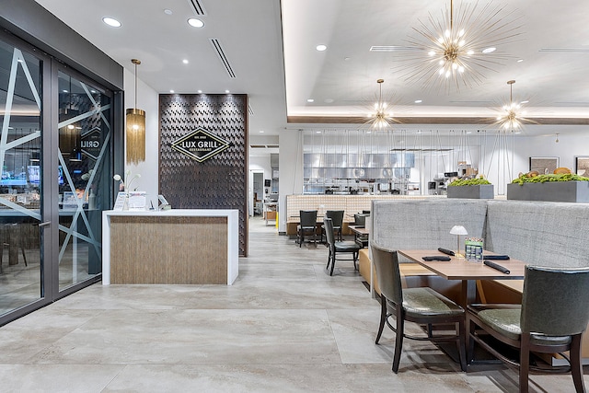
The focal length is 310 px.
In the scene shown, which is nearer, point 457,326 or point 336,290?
point 457,326

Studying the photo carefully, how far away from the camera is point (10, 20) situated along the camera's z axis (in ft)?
10.1

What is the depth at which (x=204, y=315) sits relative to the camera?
3447mm

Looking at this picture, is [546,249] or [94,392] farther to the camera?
[546,249]

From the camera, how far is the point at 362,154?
35.0ft

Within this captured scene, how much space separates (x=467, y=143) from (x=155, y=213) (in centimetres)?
1036

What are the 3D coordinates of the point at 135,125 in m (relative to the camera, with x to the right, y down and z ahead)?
(-2.48, -1.11, 4.85)

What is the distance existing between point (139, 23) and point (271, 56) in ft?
5.84

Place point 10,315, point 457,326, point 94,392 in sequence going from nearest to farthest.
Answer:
point 94,392 < point 457,326 < point 10,315

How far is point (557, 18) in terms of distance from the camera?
4.19 metres

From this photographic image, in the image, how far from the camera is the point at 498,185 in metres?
10.9

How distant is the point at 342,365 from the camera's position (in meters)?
2.45

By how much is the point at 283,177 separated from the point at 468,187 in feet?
20.8

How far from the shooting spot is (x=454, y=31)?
179 inches

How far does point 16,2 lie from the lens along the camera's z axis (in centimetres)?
313

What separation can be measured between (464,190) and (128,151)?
521 cm

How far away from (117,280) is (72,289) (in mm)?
556

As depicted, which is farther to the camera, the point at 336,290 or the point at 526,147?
the point at 526,147

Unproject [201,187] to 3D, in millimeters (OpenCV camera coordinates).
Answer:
(-1933, -190, 6430)

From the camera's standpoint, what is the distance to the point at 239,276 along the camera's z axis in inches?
200

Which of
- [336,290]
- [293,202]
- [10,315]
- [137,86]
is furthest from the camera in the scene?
[293,202]

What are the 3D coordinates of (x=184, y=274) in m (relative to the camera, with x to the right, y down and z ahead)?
(-1.64, 1.16, 4.62)

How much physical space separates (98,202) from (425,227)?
485 centimetres
